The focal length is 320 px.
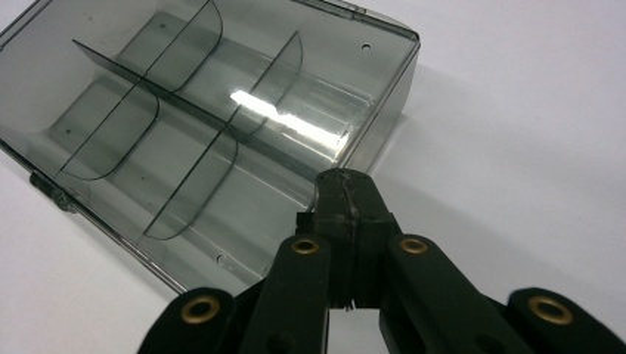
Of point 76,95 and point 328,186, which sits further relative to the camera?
point 76,95

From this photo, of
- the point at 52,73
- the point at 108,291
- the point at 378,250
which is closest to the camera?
the point at 378,250

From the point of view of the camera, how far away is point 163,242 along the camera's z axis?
158 millimetres

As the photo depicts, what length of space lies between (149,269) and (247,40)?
13.9 centimetres

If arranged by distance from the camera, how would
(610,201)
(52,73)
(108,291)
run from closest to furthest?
1. (610,201)
2. (108,291)
3. (52,73)

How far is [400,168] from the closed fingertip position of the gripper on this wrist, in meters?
0.05

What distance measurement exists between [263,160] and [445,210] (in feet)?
0.30

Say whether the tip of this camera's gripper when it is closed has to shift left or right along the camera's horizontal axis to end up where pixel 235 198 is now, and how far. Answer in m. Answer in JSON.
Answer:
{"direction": "left", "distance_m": 0.047}

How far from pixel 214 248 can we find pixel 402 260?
0.11 meters

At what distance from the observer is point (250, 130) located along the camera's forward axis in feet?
0.56

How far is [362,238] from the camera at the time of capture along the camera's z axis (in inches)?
3.01

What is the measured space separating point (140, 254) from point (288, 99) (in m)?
0.11

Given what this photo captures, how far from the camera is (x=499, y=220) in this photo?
13.8cm

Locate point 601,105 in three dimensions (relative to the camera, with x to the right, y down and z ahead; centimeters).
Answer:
(13.5, -3.3, 14.8)

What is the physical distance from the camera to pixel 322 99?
170mm

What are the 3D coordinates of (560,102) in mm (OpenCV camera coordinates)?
(119, -35, 152)

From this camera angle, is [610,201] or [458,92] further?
[458,92]

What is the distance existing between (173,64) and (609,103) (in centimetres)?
22.8

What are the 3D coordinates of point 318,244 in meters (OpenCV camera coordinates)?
(0.001, 0.015, 0.072)

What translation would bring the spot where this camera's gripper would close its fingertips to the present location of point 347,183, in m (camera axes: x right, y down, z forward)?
(0.002, -0.004, -0.016)

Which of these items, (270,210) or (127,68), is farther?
(127,68)

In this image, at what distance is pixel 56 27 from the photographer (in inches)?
6.90

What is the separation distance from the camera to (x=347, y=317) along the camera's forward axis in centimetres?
13.4

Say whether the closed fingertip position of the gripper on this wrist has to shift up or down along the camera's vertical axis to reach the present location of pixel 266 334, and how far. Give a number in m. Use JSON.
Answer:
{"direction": "down", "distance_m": 0.018}

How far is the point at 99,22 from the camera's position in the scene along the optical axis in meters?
0.19

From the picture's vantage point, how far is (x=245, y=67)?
0.616ft

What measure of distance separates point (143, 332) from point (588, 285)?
0.19 metres
